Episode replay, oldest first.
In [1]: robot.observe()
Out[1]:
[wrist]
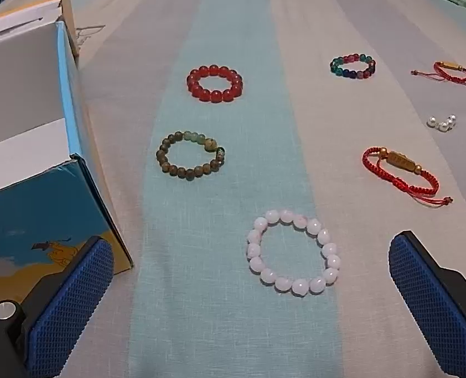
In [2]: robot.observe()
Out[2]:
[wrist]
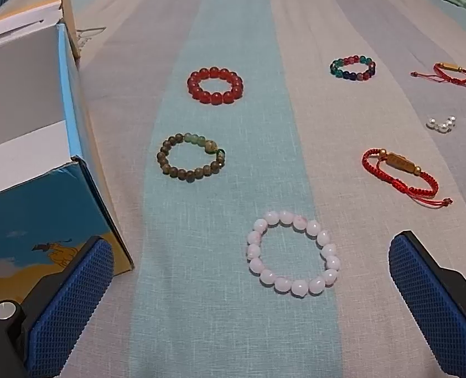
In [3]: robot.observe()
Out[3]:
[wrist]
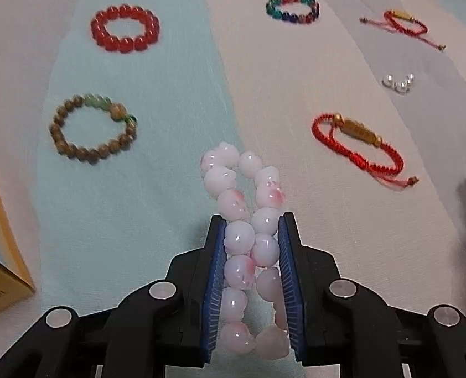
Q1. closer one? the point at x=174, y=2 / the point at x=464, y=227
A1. The point at x=464, y=227.

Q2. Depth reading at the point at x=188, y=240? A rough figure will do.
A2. 20 centimeters.

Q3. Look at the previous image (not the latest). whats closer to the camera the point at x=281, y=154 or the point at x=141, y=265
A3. The point at x=141, y=265.

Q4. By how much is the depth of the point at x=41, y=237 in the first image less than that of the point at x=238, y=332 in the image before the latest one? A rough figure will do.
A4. 3 centimeters.

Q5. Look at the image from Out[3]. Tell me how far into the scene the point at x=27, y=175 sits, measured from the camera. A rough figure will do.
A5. 20 centimeters.

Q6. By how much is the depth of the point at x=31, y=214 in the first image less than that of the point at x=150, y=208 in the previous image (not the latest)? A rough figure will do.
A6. 12 centimeters.

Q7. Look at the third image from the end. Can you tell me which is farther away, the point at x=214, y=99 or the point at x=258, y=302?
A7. The point at x=214, y=99.

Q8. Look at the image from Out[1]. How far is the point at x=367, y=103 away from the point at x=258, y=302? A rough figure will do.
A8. 26 centimeters.

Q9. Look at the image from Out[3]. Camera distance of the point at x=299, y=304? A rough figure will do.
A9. 8 centimeters.

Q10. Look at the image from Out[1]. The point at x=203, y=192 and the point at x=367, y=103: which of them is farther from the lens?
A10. The point at x=367, y=103.

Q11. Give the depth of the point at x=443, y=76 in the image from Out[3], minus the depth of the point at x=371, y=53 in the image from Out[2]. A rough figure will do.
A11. -13 centimeters.

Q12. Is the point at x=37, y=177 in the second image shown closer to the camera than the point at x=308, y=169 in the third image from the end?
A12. Yes.

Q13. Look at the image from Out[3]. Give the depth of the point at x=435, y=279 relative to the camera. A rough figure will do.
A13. 20 centimeters.

